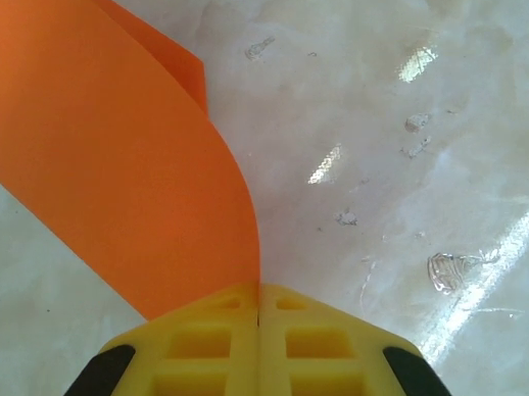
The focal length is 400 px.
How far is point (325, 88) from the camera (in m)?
0.165
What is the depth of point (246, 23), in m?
0.172
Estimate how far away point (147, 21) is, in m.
0.178
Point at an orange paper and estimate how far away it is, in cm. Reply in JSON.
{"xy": [57, 102], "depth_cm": 16.0}
